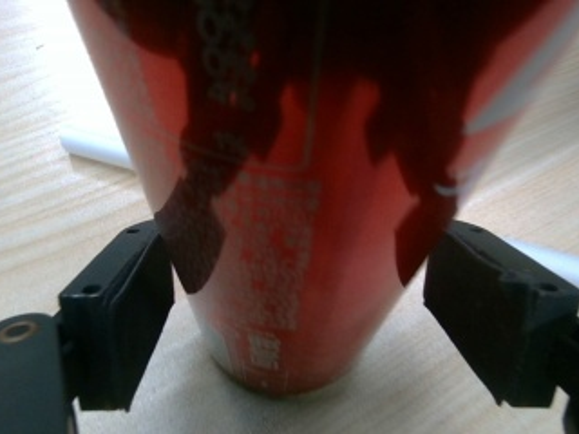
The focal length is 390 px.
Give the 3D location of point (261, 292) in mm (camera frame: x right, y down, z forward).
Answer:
(-4, 12, 60)

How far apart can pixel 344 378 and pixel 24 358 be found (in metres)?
0.092

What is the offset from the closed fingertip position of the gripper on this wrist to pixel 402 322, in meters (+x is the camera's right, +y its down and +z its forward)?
(0.034, 0.028, 0.020)

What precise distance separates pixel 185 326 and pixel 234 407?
30mm

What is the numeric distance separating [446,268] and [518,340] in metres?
0.023

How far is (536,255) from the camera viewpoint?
14.4 cm

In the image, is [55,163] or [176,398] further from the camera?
[55,163]

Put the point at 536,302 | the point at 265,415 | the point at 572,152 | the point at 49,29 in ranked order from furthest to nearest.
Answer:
the point at 49,29
the point at 572,152
the point at 265,415
the point at 536,302

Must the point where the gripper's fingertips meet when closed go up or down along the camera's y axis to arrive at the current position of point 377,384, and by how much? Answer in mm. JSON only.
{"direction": "down", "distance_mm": 44}

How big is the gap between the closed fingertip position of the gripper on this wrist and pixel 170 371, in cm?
5.8

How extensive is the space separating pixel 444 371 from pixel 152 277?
3.76 inches

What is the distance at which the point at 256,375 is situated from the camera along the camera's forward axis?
103 millimetres

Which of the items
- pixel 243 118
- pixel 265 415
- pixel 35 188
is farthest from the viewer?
pixel 35 188

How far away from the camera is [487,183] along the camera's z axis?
0.560 ft

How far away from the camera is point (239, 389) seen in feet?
0.389

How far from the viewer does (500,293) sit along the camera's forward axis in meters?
0.073

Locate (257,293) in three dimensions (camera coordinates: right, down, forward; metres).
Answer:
(-0.005, 0.012, 0.061)

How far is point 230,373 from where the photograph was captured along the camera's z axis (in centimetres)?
11.6

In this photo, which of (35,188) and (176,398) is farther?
(35,188)

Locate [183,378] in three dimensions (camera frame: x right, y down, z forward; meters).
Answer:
(-0.033, 0.050, 0.120)

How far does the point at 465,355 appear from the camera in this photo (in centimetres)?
8.6

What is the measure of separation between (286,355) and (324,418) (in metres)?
0.038

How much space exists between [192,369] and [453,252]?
8.4 cm

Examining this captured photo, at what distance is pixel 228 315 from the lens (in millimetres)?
70

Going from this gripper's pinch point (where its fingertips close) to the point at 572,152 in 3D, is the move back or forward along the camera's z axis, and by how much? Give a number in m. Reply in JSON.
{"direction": "forward", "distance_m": 0.070}

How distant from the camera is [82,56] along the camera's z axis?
0.694ft

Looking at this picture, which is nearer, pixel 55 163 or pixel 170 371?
pixel 170 371
